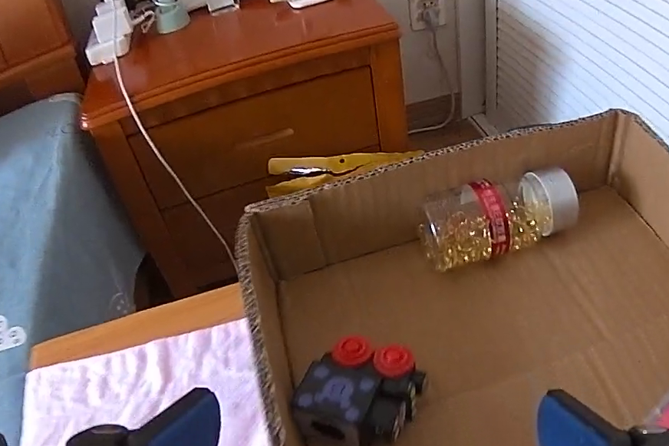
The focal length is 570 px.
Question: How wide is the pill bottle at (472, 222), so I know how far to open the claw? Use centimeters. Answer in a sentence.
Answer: The pill bottle at (472, 222) is approximately 4.4 centimetres in width.

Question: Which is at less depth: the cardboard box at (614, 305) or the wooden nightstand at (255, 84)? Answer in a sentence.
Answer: Of the cardboard box at (614, 305) and the wooden nightstand at (255, 84), the lower depth value goes to the cardboard box.

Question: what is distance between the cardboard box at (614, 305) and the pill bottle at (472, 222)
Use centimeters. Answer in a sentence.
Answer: Measured in 3D, the distance from the cardboard box at (614, 305) to the pill bottle at (472, 222) is 9.7 centimetres.

